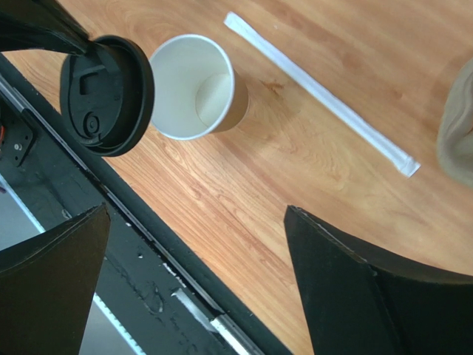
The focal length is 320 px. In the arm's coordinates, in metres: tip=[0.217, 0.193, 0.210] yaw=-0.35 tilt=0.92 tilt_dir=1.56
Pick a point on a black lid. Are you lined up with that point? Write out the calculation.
Black lid: pixel (106, 85)
Going straight down, the gripper lands at: (277, 185)
Error right in the picture ≈ -0.086 m
Error up in the picture ≈ 0.077 m
Picture right, in the arm's axes = (cos(yaw), sin(yaw)) = (cos(-0.35), sin(-0.35)) = (0.939, -0.343)
Picture up, in the arm's axes = (-sin(yaw), cos(yaw)) = (0.343, 0.939)
Move = error right * picture right + error up * picture up = -0.086 * (0.939, -0.343) + 0.077 * (0.343, 0.939) = (-0.054, 0.102) m
New position = tip + move = (0.217, 0.193) + (-0.054, 0.102) = (0.163, 0.295) m
Distance to move = sqrt((-0.054)^2 + 0.102^2) = 0.115 m
Lined up (within 0.02 m)? 0.115 >= 0.02, so no
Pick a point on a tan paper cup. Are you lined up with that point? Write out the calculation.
Tan paper cup: pixel (202, 99)
Going straight down, the gripper lands at: (277, 185)
Error right in the picture ≈ -0.082 m
Error up in the picture ≈ 0.096 m
Picture right, in the arm's axes = (cos(yaw), sin(yaw)) = (cos(-0.35), sin(-0.35)) = (0.939, -0.343)
Picture up, in the arm's axes = (-sin(yaw), cos(yaw)) = (0.343, 0.939)
Move = error right * picture right + error up * picture up = -0.082 * (0.939, -0.343) + 0.096 * (0.343, 0.939) = (-0.044, 0.118) m
New position = tip + move = (0.217, 0.193) + (-0.044, 0.118) = (0.173, 0.311) m
Distance to move = sqrt((-0.044)^2 + 0.118^2) = 0.126 m
Lined up (within 0.02 m)? 0.126 >= 0.02, so no
